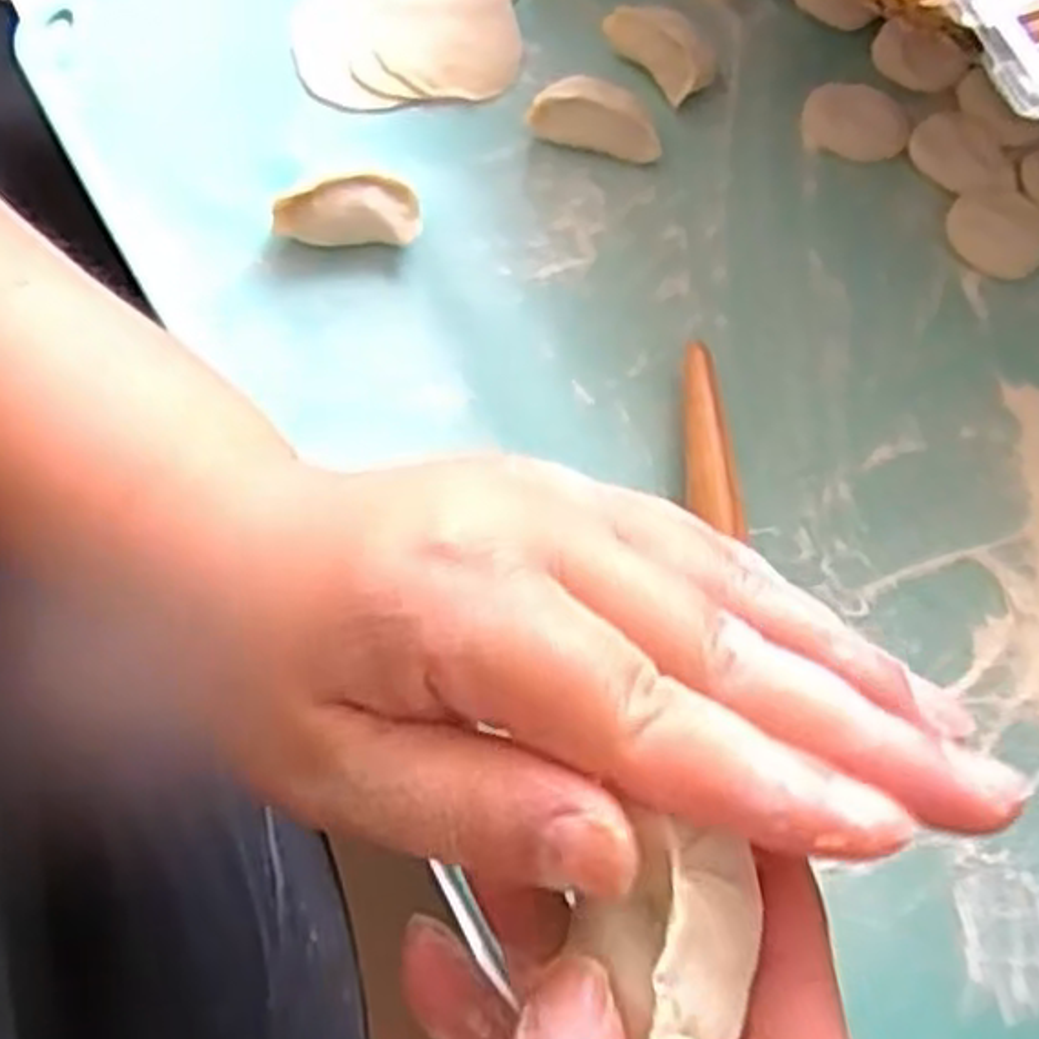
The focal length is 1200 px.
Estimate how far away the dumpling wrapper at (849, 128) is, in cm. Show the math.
Endpoints: (800, 125), (910, 125)
Actual size ≈ 4.5 cm
Size in pixels = 910 − 800 = 110 px
Distance = focal length × actual size / size in pixels = 1200 × 4.5 / 110 = 49.1 cm
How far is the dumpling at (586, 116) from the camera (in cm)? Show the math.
Endpoints: (527, 111), (661, 145)
Actual size ≈ 5.5 cm
Size in pixels = √((661 − 527)² + (145 − 111)²) = 138 px
Distance = focal length × actual size / size in pixels = 1200 × 5.5 / 138 = 47.8 cm
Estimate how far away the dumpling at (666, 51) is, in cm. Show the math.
Endpoints: (618, 6), (705, 89)
Actual size ≈ 4.9 cm
Size in pixels = √((705 − 618)² + (89 − 6)²) = 120 px
Distance = focal length × actual size / size in pixels = 1200 × 4.9 / 120 = 49.0 cm
